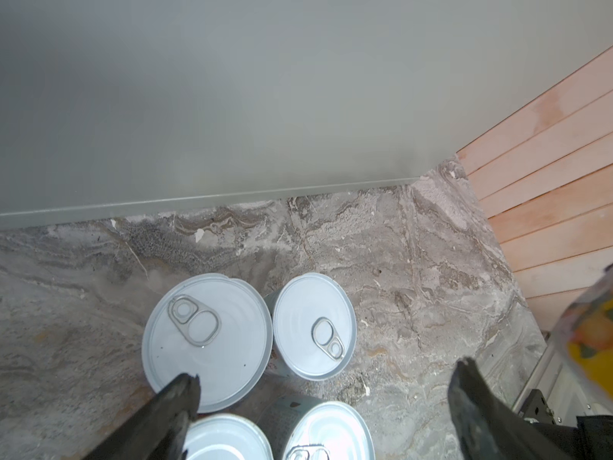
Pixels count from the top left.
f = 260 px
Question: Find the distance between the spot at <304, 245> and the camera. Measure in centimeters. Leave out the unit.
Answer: 29.4

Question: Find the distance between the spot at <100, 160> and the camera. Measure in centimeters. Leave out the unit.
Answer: 15.7

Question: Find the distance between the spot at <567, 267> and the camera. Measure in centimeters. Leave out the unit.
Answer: 53.2

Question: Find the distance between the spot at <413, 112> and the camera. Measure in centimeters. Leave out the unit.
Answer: 23.4

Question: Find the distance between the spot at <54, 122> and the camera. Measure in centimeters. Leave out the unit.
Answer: 12.7

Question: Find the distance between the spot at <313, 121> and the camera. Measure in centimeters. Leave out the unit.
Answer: 19.3

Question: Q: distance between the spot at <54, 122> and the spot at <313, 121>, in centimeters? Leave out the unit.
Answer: 14.1

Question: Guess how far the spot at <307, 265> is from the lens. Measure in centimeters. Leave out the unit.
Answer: 28.7

